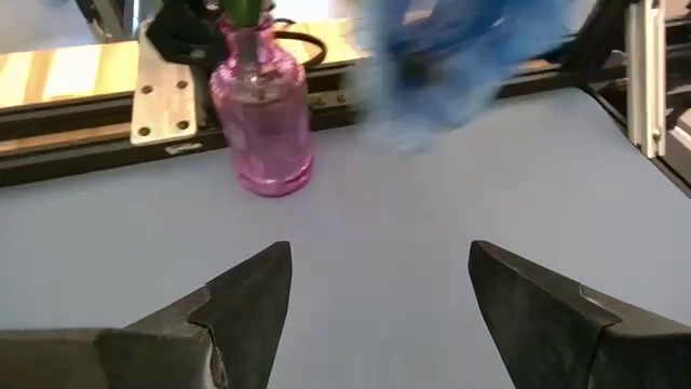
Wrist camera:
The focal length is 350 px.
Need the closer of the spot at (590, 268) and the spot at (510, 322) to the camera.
The spot at (510, 322)
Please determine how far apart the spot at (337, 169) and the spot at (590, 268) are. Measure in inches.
8.2 in
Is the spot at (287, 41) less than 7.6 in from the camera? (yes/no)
No
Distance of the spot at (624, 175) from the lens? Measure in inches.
12.3 in
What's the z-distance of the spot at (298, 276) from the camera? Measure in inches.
9.5 in
